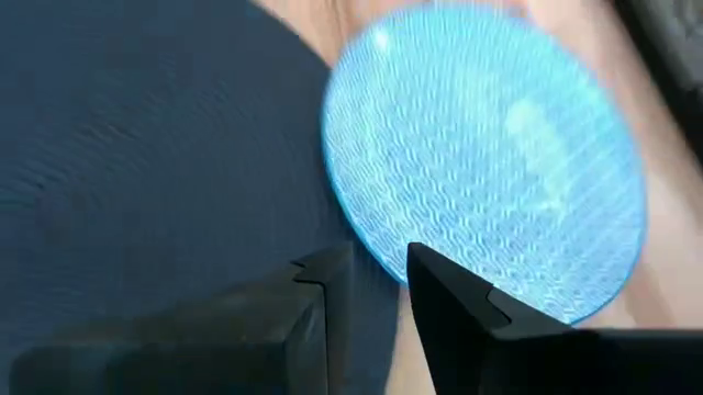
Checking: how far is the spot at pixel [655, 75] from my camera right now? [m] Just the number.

0.300

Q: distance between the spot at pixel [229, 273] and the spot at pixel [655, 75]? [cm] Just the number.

37.1

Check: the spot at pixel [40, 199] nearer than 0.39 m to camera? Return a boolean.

true

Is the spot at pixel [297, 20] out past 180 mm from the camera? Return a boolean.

true

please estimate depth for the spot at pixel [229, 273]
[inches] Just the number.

6.7

